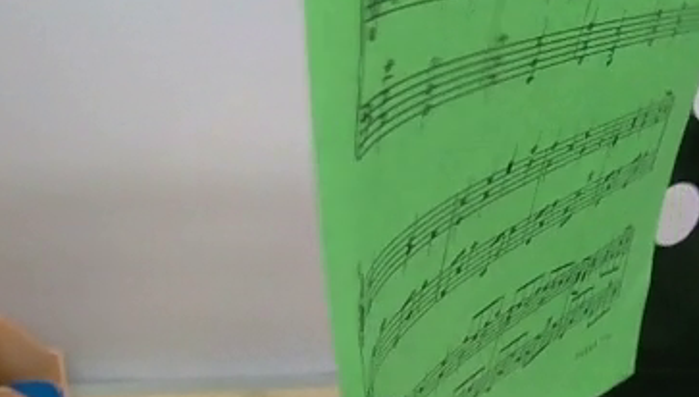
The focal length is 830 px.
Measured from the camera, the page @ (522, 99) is 144 mm away.
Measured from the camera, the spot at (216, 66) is 672 mm away.
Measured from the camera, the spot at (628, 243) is 216 mm away.
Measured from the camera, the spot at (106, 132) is 672 mm away.
